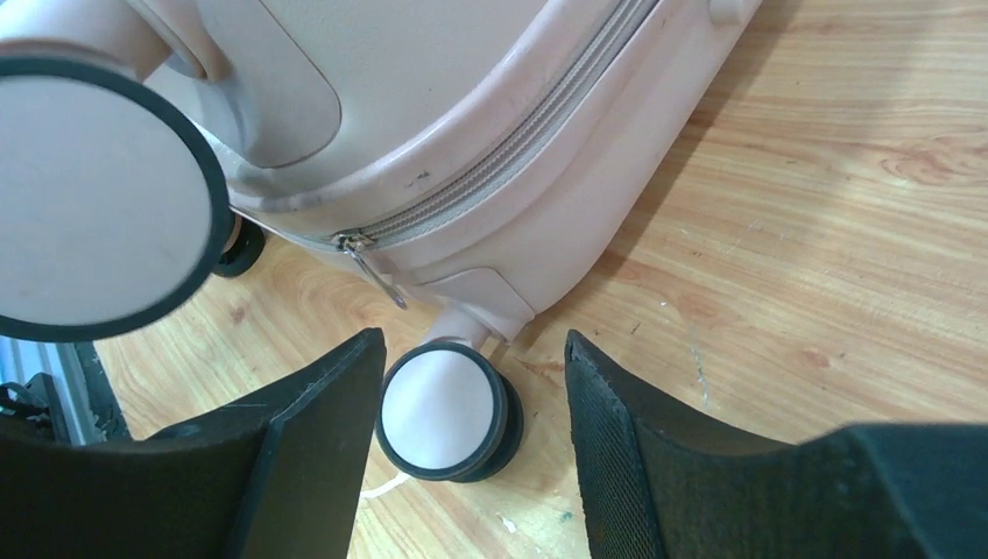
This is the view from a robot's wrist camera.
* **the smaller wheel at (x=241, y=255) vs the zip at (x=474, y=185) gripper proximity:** the zip
